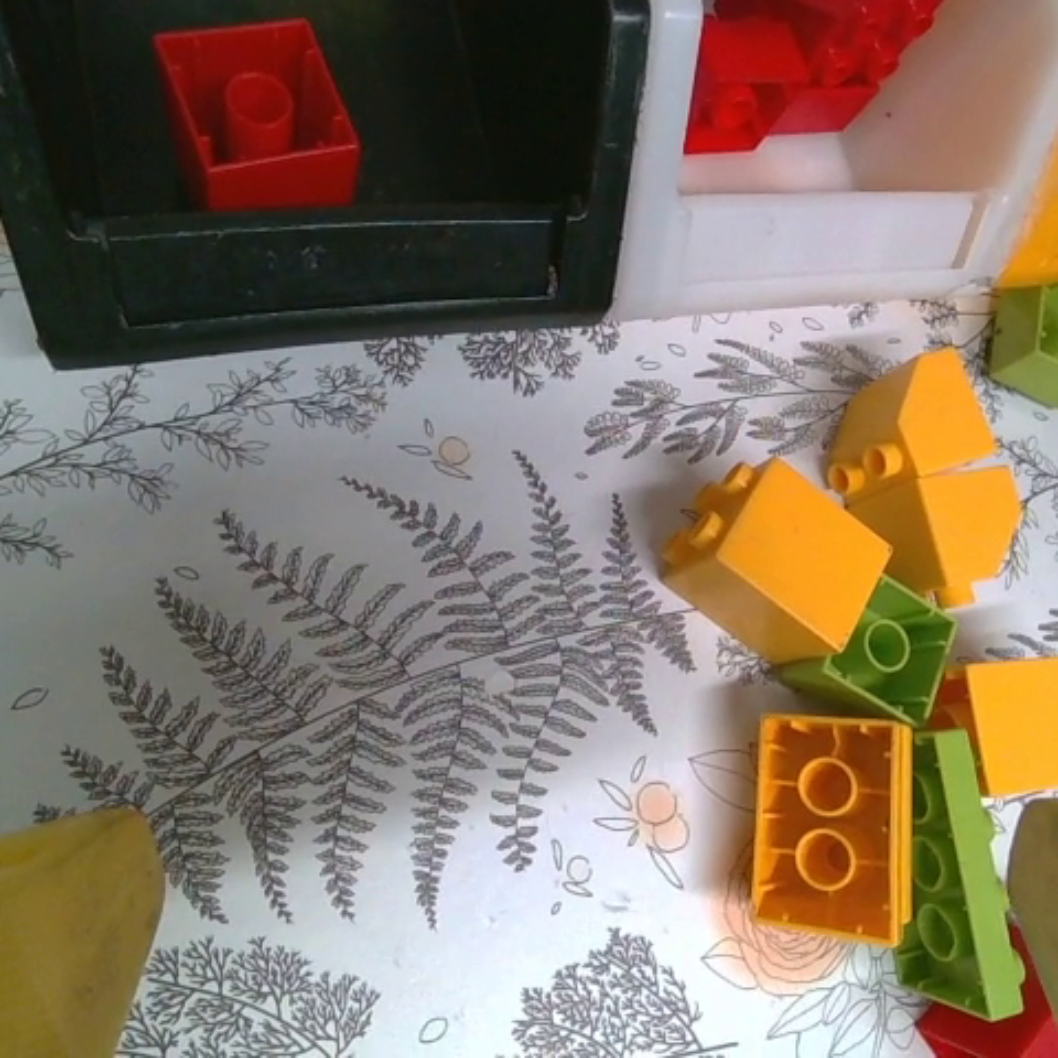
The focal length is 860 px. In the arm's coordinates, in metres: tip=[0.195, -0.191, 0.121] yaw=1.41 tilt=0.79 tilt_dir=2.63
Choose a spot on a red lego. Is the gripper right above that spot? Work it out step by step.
Red lego: at (263, 131)
Where the gripper would land: (422, 812)
Gap right in the image ~ -0.045 m
Gap up in the image ~ 0.135 m
Image right, in the arm's axes = (cos(yaw), sin(yaw)) = (cos(1.41), sin(1.41)) = (0.160, 0.987)
Image up, in the arm's axes = (-sin(yaw), cos(yaw)) = (-0.987, 0.160)
Move = gap right * image right + gap up * image up = -0.045 * (0.160, 0.987) + 0.135 * (-0.987, 0.160) = (-0.140, -0.023) m
Target = tip + move = (0.195, -0.191) + (-0.140, -0.023) = (0.055, -0.214) m
Length of the move = sqrt((-0.140)**2 + (-0.023)**2) = 0.142 m
Lined up (within 0.02 m)? 0.142 >= 0.02, so no
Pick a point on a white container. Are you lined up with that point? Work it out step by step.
White container: at (904, 203)
Where the gripper would land: (422, 812)
Gap right in the image ~ 0.111 m
Gap up in the image ~ 0.148 m
Image right, in the arm's axes = (cos(yaw), sin(yaw)) = (cos(1.41), sin(1.41)) = (0.160, 0.987)
Image up, in the arm's axes = (-sin(yaw), cos(yaw)) = (-0.987, 0.160)
Move = gap right * image right + gap up * image up = 0.111 * (0.160, 0.987) + 0.148 * (-0.987, 0.160) = (-0.128, 0.133) m
Target = tip + move = (0.195, -0.191) + (-0.128, 0.133) = (0.067, -0.058) m
Length of the move = sqrt((-0.128)**2 + 0.133**2) = 0.185 m
Lined up (within 0.02 m)? 0.185 >= 0.02, so no
